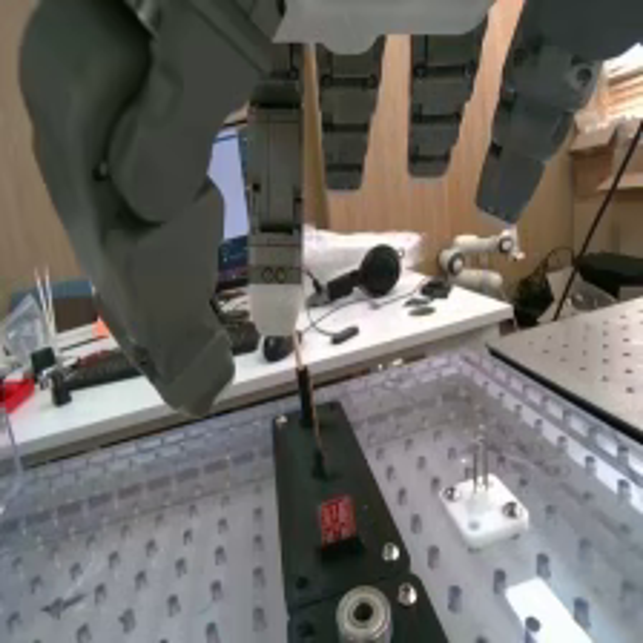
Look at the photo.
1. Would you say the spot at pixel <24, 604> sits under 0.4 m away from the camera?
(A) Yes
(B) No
(A)
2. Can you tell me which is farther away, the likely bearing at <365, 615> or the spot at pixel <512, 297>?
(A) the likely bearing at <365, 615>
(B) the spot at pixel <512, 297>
(B)
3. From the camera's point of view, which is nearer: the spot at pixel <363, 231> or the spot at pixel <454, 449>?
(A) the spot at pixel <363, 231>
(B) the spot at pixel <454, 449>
(B)
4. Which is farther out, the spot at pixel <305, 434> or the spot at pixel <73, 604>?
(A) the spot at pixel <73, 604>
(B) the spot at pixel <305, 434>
(B)
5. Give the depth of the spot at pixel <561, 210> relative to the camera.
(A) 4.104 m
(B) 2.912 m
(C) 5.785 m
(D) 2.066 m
(B)
